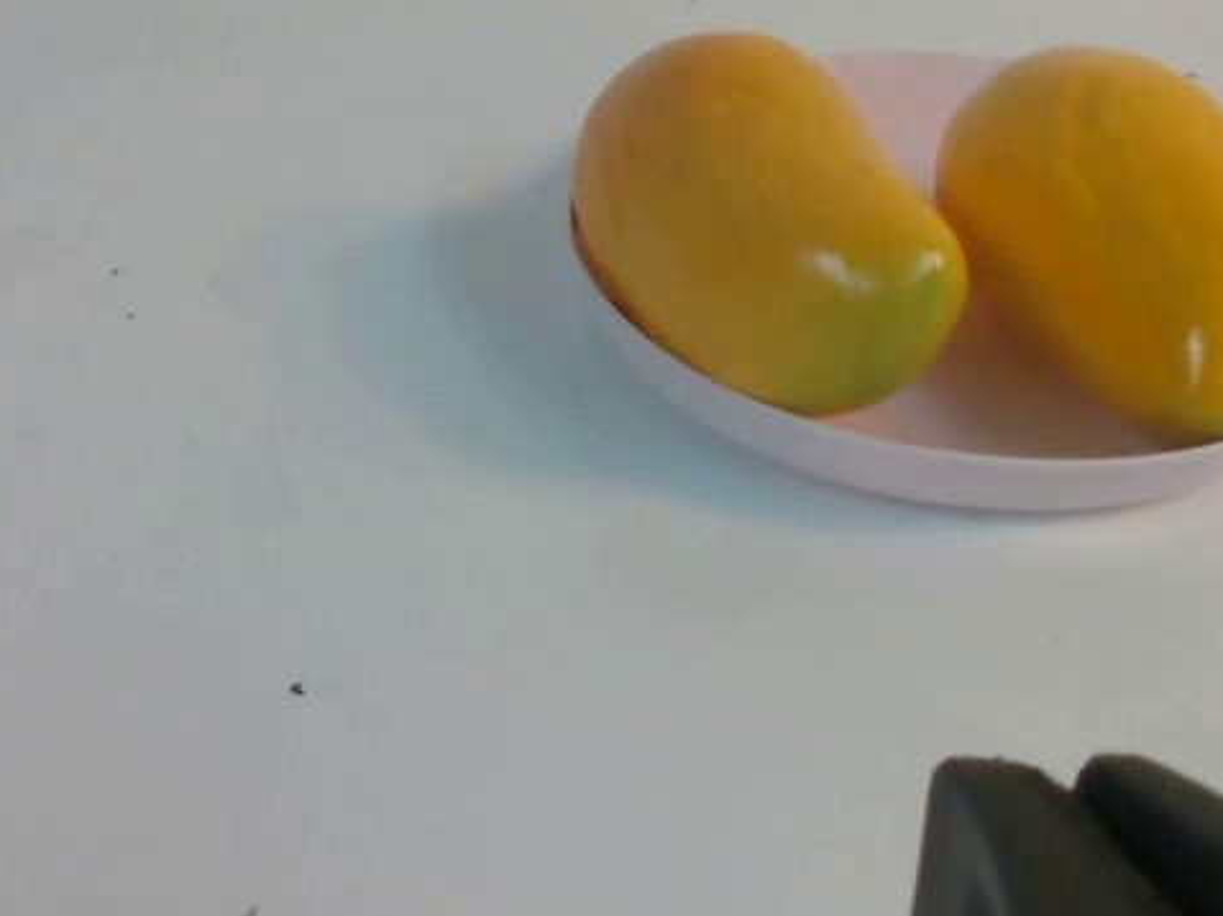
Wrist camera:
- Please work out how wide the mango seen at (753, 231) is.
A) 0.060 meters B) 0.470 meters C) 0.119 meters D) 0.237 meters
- A
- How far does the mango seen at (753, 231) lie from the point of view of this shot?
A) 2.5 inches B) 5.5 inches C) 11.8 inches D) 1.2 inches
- C
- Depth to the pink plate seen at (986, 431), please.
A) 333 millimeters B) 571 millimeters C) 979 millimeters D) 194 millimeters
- A
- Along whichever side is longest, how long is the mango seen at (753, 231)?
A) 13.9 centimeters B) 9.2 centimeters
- B
